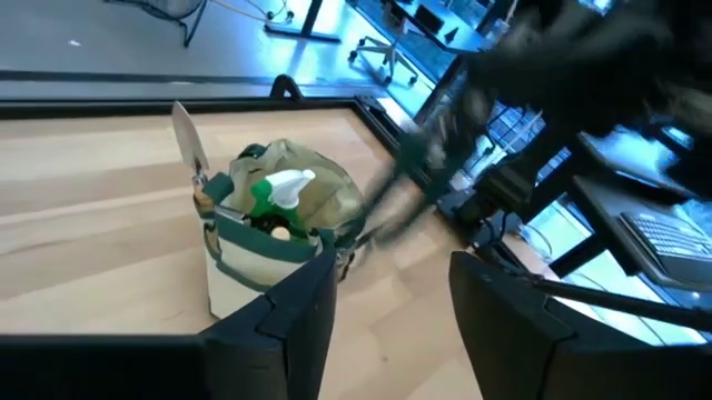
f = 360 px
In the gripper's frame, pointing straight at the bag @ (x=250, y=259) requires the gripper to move down.
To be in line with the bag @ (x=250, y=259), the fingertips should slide 10.5 centimetres left.
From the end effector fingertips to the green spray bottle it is 23.7 centimetres.
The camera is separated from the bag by 31.3 centimetres.
